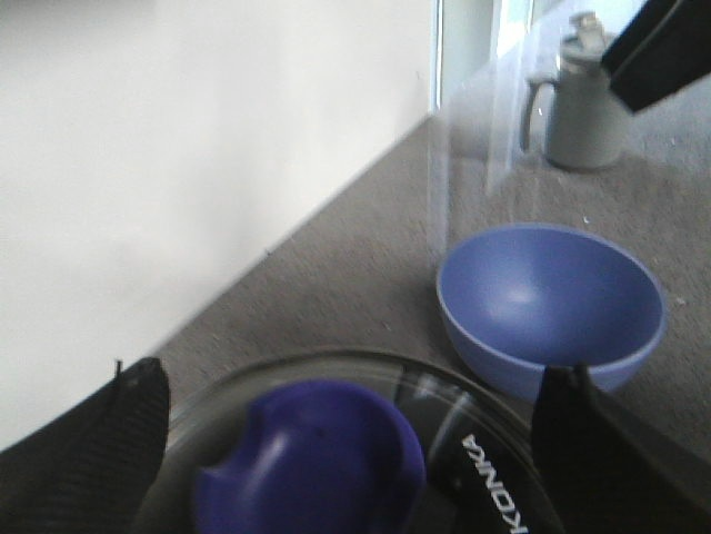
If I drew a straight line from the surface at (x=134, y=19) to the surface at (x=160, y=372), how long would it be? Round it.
Approximately 32 cm.
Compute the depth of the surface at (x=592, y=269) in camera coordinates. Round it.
It's 42 cm away.
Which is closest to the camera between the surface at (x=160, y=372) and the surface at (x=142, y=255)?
Going with the surface at (x=160, y=372).
